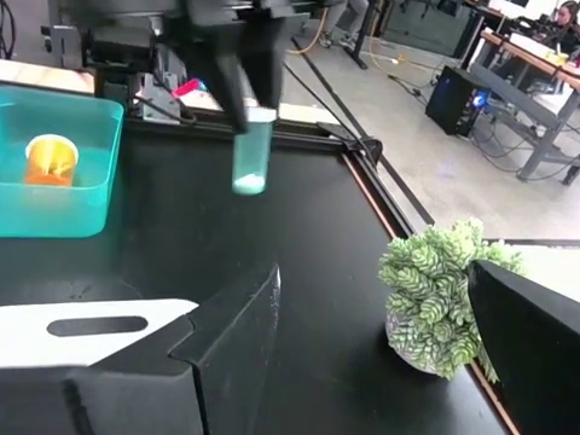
How distant is the bottle near (249, 152) from the gripper fingertips in cm? Answer in a sentence.
Answer:
Distance is 19.9 cm.
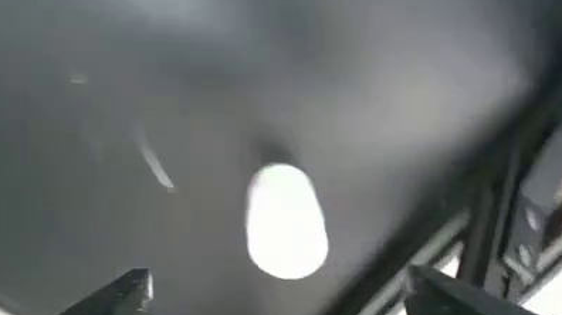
How distant is the blurred white cap near (285, 219) from the gripper fingertips in cm? Answer in a sentence.
Answer:
Distance is 10.2 cm.
